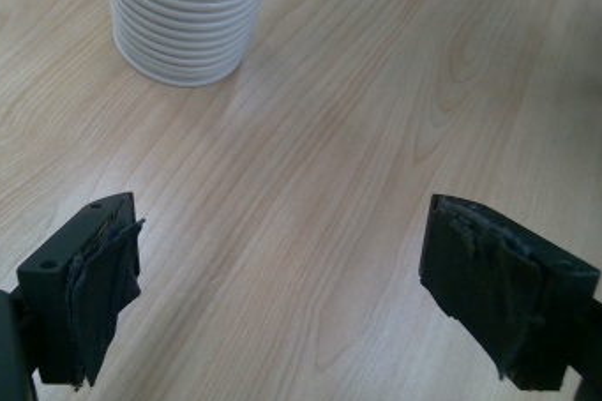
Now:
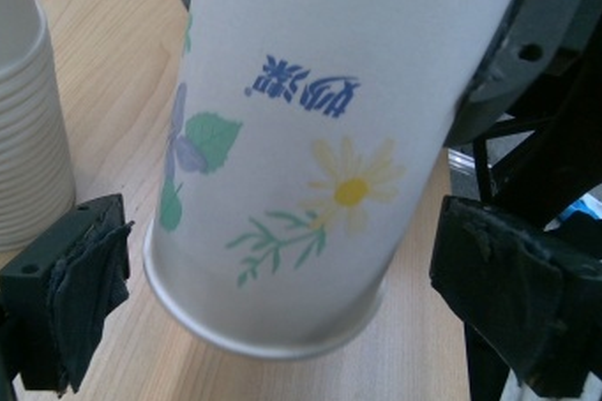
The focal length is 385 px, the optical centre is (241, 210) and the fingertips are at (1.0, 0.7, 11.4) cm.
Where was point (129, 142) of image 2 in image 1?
[299, 16]
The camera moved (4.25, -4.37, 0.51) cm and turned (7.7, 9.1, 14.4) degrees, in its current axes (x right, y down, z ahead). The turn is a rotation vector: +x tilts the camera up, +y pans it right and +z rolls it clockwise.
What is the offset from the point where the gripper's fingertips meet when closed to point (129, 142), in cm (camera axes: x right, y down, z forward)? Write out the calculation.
Match in image 1: (299, 16)
Lens distortion: small
Corrected for the turn = (299, 16) rotated by (-7.7, -9.1, -14.4) degrees = (196, 77)
Disparity in x = 196 − 129 = 67 px
Pixels from centre = 196 − 241 = -45 px
Depth = (focal length × move right − pixels from centre × move ahead) ÷ disparity = (385 × 4.25 − (-45) × 0.51) ÷ 67 = (1636.25 − (-22.95)) ÷ 67 = 1659.2 ÷ 67 = 24.8 cm
Right of the camera = (x − centre x) × depth ÷ focal length = (129 − 241) × 24.8 ÷ 385 = -7.2 cm
Down from the camera = (y − centre y) × depth ÷ focal length = (142 − 210) × 24.8 ÷ 385 = -4.4 cm
Offset = (right, down, depth) − fingertips = (-7.2, -4.4, 24.8) − (1.0, 0.7, 11.4) = (-8.2, -5.1, 13.4) cm
Is that point where the fingertips would close? no
